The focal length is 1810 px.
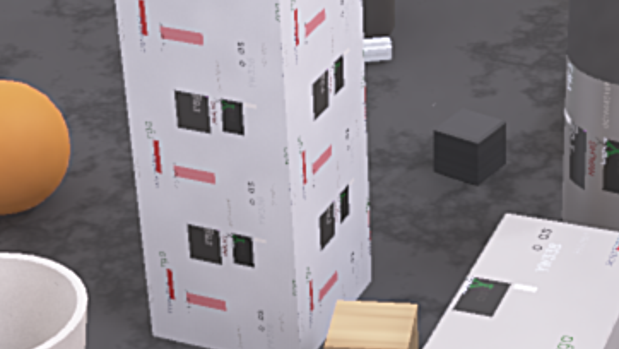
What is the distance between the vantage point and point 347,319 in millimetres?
701

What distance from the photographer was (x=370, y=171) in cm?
86.6

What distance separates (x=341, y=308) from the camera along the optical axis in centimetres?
70.8

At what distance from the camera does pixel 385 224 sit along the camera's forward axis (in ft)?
2.70

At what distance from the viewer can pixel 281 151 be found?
2.229 ft

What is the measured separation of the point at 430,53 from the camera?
975mm
